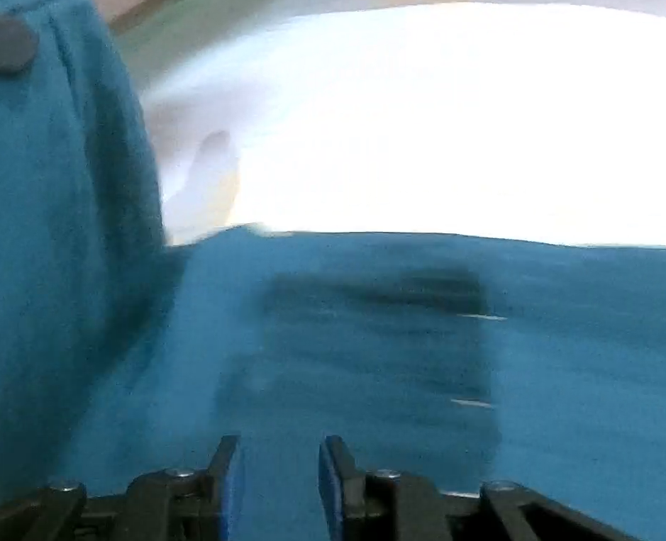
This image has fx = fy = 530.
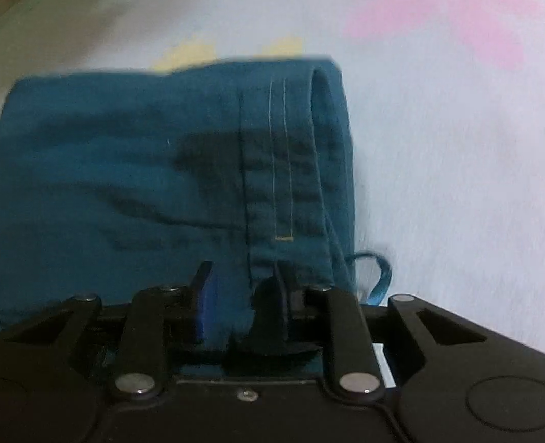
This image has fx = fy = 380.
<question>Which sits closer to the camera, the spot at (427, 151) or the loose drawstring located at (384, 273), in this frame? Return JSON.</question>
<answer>{"answer": "loose drawstring located at (384, 273)"}</answer>
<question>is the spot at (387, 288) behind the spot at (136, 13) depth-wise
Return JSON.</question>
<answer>{"answer": false}</answer>
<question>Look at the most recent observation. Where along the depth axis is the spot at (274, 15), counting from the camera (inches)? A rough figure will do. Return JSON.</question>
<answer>{"answer_in": 13}</answer>
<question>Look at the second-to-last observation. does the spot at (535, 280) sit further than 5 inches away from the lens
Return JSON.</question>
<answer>{"answer": true}</answer>
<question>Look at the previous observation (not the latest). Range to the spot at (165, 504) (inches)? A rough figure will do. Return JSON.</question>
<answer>{"answer_in": 3}</answer>
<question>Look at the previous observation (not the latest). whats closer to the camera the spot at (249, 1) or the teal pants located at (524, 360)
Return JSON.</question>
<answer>{"answer": "teal pants located at (524, 360)"}</answer>
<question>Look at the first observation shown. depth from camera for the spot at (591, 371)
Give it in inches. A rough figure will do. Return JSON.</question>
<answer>{"answer_in": 8}</answer>
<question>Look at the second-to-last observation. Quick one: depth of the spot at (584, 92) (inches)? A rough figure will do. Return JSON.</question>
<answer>{"answer_in": 14}</answer>
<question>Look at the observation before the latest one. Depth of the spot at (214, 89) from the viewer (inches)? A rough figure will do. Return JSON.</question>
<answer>{"answer_in": 21}</answer>
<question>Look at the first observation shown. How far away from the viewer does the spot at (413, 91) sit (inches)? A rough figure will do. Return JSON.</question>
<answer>{"answer_in": 16}</answer>
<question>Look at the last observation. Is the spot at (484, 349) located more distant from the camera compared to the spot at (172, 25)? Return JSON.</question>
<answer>{"answer": false}</answer>
